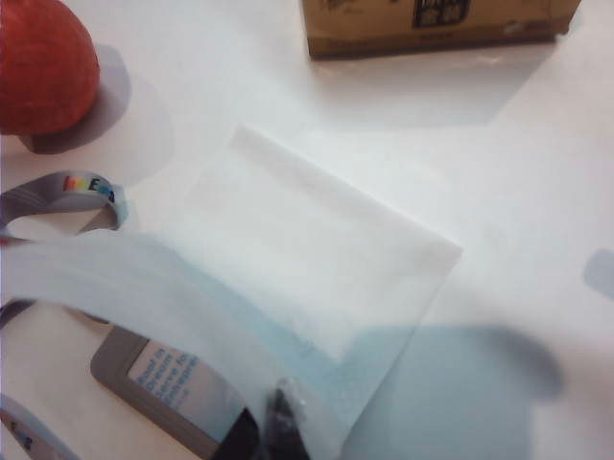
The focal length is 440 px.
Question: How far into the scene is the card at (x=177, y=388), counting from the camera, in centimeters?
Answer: Maybe 19.9cm.

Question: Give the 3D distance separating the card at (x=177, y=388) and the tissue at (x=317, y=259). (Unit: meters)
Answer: Around 0.086m, point to point.

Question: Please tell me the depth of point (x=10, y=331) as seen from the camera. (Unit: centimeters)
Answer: Estimated at 22.2cm.

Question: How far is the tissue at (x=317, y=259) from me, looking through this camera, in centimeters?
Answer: Somewhere near 21.1cm.

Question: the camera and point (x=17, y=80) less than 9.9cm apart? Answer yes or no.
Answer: no

